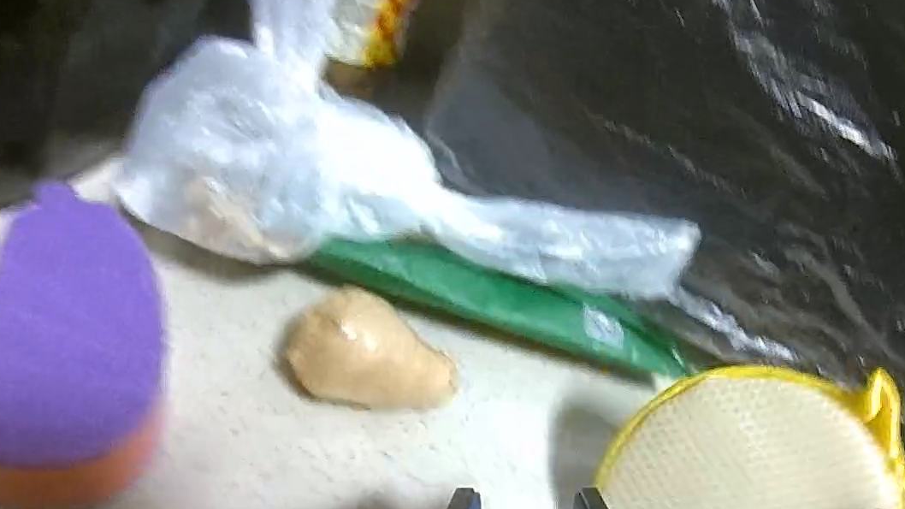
Is the 40 millimetres finger gap wide enough to fit the flat green packet?
[A] No [B] Yes
[B] Yes
Direction check: does moving the purple-and-orange sponge to the black trash bag seen at <863, 84> mean going left or right in the image?
[A] right [B] left
[A] right
To reach the flat green packet, does the purple-and-orange sponge need to go left or right, judging by the image?
[A] left [B] right
[B] right
Hey, can you tell me whether the flat green packet is closer to the camera or farther from it than the purple-and-orange sponge?
[A] closer [B] farther
[B] farther
Down or up: in the picture, where is the flat green packet compared with the black trash bag seen at <863, 84>?
[A] down [B] up
[A] down
